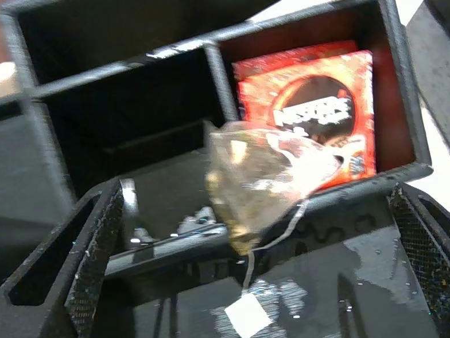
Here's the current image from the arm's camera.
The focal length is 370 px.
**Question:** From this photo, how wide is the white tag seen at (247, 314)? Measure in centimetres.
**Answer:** 2.0 cm.

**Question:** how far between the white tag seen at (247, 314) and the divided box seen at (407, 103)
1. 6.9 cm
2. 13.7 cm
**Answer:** 2.

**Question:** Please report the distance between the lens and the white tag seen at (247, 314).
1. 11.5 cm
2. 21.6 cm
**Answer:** 2.

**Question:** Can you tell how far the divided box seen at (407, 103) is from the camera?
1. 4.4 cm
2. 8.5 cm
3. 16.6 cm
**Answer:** 3.

